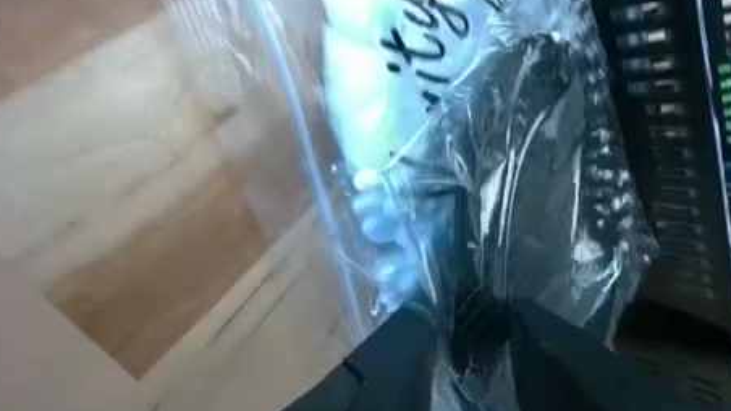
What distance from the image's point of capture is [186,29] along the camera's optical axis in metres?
0.09

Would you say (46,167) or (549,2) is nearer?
(46,167)

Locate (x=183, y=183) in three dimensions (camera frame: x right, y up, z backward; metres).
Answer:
(-0.030, 0.004, -0.092)

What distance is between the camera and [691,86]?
131 mm

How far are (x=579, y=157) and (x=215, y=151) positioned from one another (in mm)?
82

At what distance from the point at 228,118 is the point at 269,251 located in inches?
1.01

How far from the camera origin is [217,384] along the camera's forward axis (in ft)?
0.32

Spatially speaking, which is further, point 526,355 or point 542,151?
point 542,151

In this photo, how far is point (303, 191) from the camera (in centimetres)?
10.8

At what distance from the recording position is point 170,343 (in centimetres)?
9.1

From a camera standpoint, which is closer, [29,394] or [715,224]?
[29,394]

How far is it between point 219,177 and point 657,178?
0.13 metres

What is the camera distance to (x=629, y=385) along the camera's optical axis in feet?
0.20

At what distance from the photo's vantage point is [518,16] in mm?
107

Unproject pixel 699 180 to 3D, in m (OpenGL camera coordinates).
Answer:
(0.097, 0.007, -0.142)

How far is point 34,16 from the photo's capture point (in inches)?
3.06

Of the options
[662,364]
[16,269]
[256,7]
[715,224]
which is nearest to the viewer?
[16,269]

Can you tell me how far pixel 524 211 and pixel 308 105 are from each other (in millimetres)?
50

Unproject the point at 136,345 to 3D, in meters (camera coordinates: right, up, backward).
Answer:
(-0.037, -0.023, -0.087)

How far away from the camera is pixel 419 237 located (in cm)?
10.0

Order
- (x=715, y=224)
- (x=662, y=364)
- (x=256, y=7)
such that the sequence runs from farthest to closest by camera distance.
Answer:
(x=662, y=364), (x=715, y=224), (x=256, y=7)
